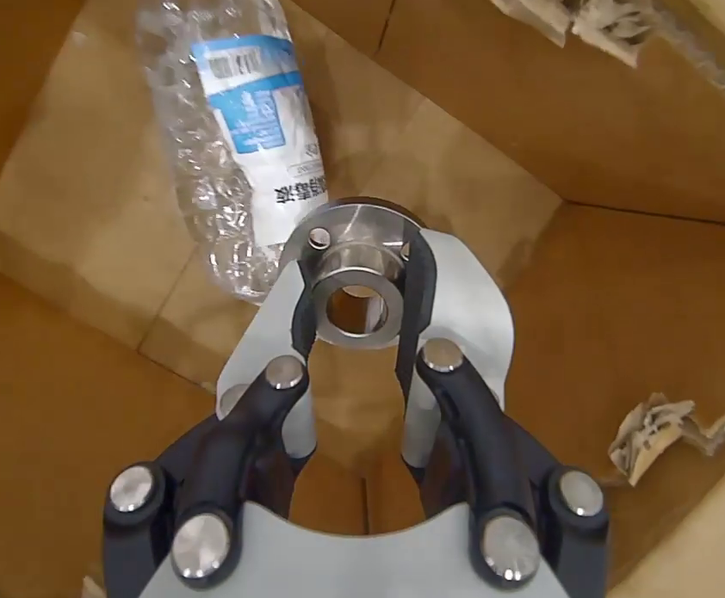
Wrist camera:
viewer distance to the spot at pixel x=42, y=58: 8.0 inches.
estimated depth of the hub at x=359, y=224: 4.9 inches.
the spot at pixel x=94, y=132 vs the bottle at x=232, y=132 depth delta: 1.8 inches.
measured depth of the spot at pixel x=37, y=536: 6.7 inches.
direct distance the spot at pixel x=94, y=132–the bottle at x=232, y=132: 4.1 inches.
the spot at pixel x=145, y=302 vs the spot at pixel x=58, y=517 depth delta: 3.1 inches.
